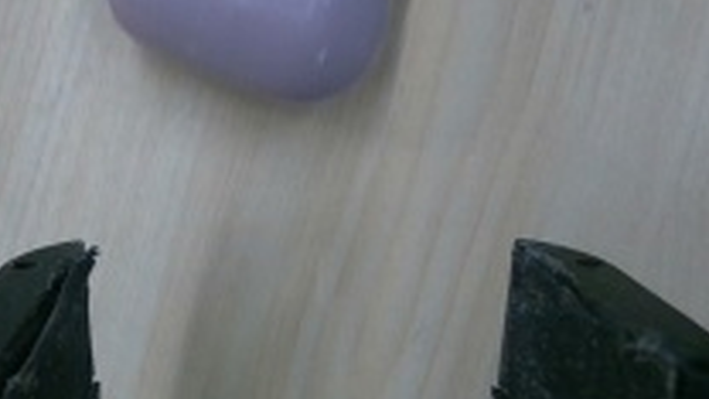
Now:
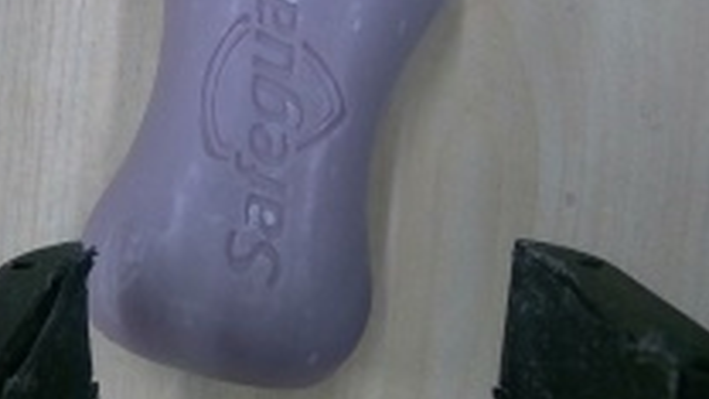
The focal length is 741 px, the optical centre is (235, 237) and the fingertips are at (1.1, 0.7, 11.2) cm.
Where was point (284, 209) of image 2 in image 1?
out of view
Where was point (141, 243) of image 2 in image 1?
out of view
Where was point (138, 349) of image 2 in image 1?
[154, 35]
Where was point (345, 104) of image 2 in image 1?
out of view
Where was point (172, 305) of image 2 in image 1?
out of view
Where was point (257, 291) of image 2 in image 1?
out of view
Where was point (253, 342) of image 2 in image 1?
[269, 21]
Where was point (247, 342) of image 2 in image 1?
[263, 20]
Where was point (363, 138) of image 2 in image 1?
out of view
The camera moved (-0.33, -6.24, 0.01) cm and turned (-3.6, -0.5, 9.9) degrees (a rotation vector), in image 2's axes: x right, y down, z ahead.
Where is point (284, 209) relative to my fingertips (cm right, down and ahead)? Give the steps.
Match in image 1: out of view, so can't triangulate
Depth by eye ~ 12.0 cm
Right of the camera = (x - centre x) * depth / focal length = (284 - 235) * 12.0 / 741 = 0.8 cm
Down from the camera = (y - centre y) * depth / focal length = (209 - 237) * 12.0 / 741 = -0.5 cm
Offset = (right, down, depth) - fingertips = (0.8, -0.5, 12.0) - (1.1, 0.7, 11.2) = (-0.3, -1.2, 0.8) cm
Between the fingers? maybe
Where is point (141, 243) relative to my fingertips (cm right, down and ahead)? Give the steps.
Match in image 1: out of view, so can't triangulate
Depth by eye ~ 12.3 cm
Right of the camera = (x - centre x) * depth / focal length = (141 - 235) * 12.3 / 741 = -1.6 cm
Down from the camera = (y - centre y) * depth / focal length = (243 - 237) * 12.3 / 741 = 0.1 cm
Offset = (right, down, depth) - fingertips = (-1.6, 0.1, 12.3) - (1.1, 0.7, 11.2) = (-2.7, -0.6, 1.1) cm
Between the fingers? maybe
